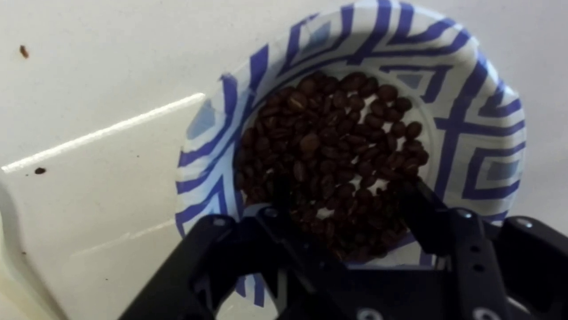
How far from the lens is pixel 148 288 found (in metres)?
0.085

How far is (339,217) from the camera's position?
180mm

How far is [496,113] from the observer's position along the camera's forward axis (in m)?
0.132

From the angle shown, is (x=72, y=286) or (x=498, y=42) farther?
(x=72, y=286)

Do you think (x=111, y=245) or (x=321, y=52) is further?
(x=111, y=245)

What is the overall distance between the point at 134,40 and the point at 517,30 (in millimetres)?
176

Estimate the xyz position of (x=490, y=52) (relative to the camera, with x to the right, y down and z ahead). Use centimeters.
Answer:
(9.9, -5.3, 15.8)

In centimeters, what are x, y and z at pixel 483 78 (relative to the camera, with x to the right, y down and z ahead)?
(7.5, -3.2, 12.4)

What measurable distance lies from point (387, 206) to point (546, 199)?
0.106 meters

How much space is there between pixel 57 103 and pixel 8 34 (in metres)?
0.031

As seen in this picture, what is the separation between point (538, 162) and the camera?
0.614 feet

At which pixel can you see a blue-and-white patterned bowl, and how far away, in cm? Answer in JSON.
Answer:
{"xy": [502, 133], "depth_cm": 13.6}

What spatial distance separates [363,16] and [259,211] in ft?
0.257

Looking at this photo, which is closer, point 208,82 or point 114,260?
point 208,82

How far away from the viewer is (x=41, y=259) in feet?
0.587

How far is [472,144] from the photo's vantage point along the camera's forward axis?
15.0 cm

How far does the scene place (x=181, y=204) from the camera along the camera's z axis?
0.429 ft

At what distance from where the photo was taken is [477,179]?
15.4 centimetres
